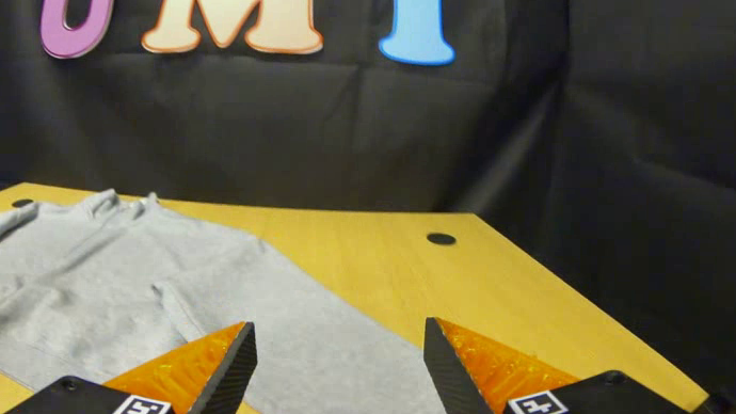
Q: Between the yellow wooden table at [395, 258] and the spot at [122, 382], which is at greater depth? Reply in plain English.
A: When the yellow wooden table at [395, 258] and the spot at [122, 382] are compared by camera distance, the farther is the yellow wooden table at [395, 258].
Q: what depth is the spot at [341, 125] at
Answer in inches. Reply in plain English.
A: The camera is separated from the spot at [341, 125] by 27.0 inches.
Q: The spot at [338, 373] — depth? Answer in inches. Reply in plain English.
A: From the viewpoint of this photo, the spot at [338, 373] is 10.7 inches away.
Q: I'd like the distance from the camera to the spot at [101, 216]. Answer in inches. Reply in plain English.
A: In this image, the depth of the spot at [101, 216] is roughly 19.2 inches.
